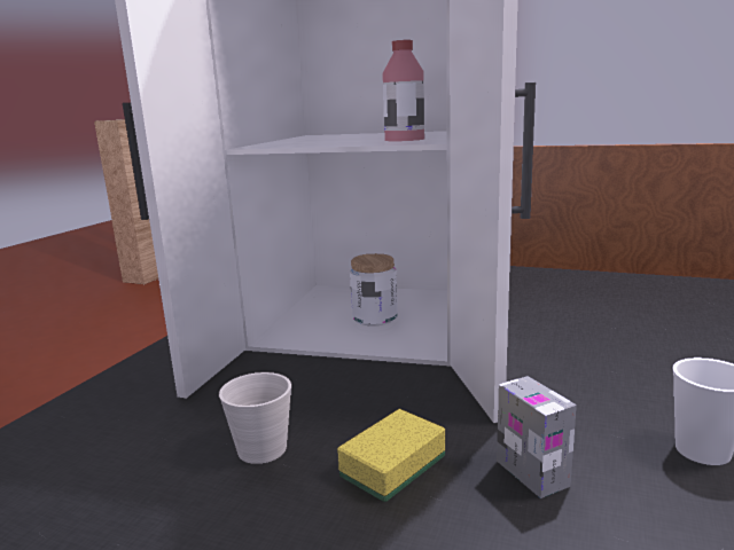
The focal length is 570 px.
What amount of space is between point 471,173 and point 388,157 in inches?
17.17

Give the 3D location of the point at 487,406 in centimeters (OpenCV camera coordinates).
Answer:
(14.5, 15.7, 67.9)

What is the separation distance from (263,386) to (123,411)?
8.54 inches

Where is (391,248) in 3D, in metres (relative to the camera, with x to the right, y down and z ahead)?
(0.049, -0.054, 1.125)

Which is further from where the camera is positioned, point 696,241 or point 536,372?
point 696,241

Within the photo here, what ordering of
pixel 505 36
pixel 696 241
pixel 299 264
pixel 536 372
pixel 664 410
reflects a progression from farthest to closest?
pixel 696 241
pixel 299 264
pixel 536 372
pixel 664 410
pixel 505 36

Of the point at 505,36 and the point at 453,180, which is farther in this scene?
the point at 453,180

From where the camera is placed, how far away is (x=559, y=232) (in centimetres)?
130.0

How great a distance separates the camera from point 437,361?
822 mm

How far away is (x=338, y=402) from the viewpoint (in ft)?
2.402

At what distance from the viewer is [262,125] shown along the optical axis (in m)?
0.920

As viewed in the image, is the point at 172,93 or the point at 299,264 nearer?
the point at 172,93

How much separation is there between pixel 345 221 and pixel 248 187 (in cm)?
29.2

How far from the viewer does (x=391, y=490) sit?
0.549 m

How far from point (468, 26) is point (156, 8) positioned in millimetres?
362

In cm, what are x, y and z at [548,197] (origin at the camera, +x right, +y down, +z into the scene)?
(41.3, -17.6, 128.7)

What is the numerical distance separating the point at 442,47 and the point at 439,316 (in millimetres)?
472

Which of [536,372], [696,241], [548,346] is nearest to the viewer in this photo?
[536,372]

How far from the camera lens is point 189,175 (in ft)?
2.424

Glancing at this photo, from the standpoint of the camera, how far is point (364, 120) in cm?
106.6

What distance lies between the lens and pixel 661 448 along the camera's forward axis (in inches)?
23.96

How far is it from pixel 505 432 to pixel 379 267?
410mm

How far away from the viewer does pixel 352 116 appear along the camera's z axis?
1069mm
